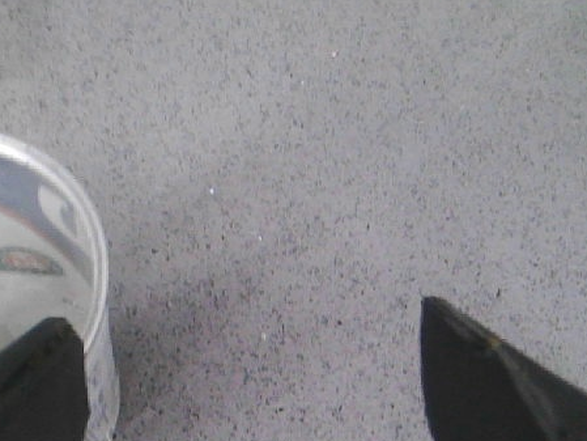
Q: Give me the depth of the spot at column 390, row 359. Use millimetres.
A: Roughly 376 millimetres from the viewpoint.
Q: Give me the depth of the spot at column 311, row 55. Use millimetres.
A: Roughly 445 millimetres from the viewpoint.
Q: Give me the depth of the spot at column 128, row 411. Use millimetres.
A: Roughly 330 millimetres from the viewpoint.
